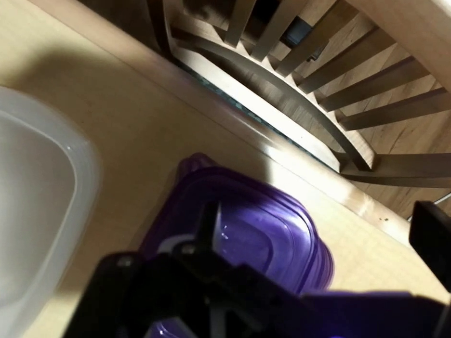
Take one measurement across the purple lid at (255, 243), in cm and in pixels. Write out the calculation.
Physical size ≈ 19.5 cm
Edges: (166, 201), (330, 278)
Size in pixels = √((330 − 166)² + (278 − 201)²) = 181 px
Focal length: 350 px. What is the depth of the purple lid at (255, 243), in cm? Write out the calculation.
Depth = focal length × physical size / size in pixels = 350 × 19.5 / 181 = 37.7 cm
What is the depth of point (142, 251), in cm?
35.2
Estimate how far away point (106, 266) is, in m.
0.105
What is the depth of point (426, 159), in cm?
48.9
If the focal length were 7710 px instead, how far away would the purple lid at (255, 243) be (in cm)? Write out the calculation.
Depth = focal length × physical size / size in pixels = 7710 × 19.5 / 181 = 830.6 cm
